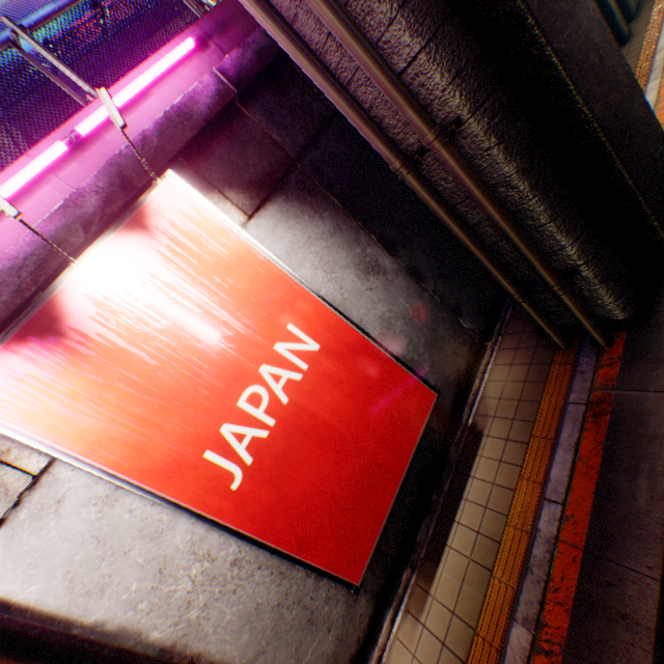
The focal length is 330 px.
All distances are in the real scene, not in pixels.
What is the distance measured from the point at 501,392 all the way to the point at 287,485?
3.97 m

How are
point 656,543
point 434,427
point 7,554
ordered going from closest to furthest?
point 7,554 → point 656,543 → point 434,427

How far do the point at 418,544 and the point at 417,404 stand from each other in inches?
88.8

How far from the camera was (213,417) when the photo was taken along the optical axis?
3.37 m

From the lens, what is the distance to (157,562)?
3.58m

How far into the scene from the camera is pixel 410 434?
4.54 m

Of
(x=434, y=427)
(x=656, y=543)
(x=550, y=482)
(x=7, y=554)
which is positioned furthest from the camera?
(x=434, y=427)

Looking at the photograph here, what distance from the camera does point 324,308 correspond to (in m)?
4.11

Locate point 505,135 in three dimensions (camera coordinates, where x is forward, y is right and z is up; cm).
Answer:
(357, 187, 211)

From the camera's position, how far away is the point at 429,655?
163 inches

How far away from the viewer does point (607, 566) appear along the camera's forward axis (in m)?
3.41

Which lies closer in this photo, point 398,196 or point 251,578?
point 251,578

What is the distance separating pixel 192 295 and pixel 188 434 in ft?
4.54

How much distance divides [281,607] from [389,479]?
6.73 feet

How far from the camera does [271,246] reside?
15.0 ft

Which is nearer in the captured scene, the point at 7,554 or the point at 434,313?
the point at 7,554

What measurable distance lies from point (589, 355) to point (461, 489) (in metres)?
2.76

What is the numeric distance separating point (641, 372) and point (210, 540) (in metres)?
5.69

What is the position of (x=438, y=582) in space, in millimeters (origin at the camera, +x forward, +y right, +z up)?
(4582, 1468, -3458)

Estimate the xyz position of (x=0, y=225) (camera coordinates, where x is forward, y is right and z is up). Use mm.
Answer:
(3502, -3496, 1122)

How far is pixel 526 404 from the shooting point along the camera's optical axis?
5.17 metres

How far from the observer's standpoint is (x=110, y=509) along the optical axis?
3.44 metres

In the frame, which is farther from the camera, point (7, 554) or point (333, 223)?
point (333, 223)
